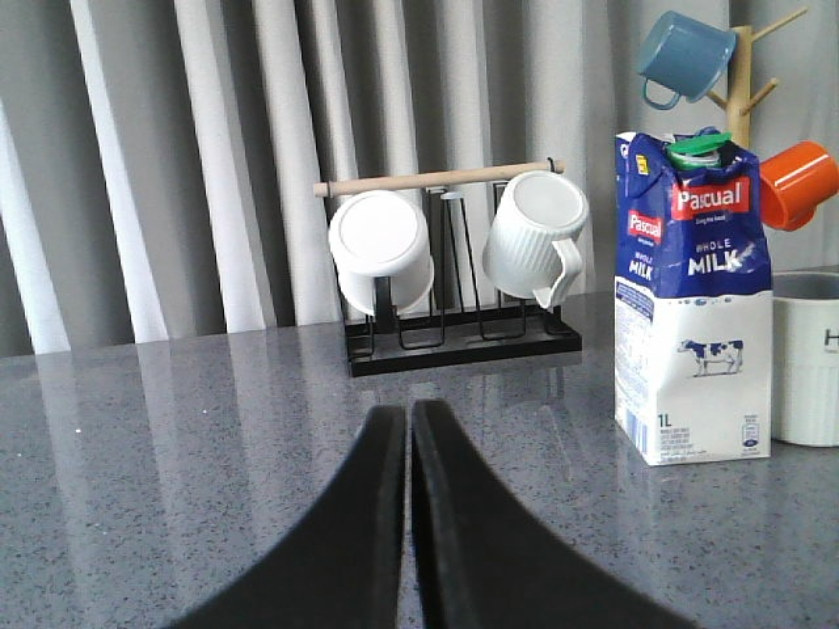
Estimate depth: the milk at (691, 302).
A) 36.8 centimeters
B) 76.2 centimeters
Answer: A)
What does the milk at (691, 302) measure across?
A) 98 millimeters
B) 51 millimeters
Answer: A)
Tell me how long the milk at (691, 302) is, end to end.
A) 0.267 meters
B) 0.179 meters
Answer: B)
